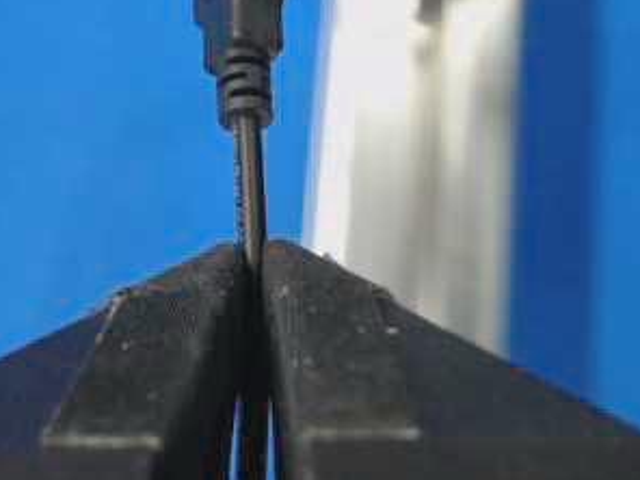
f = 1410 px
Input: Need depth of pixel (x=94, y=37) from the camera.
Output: 26.3 cm
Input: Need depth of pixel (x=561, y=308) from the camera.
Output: 25.2 cm
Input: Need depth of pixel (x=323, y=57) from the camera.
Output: 26.4 cm
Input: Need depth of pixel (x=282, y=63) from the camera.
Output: 26.3 cm
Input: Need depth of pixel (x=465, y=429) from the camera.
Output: 9.7 cm
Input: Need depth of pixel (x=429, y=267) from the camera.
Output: 23.0 cm
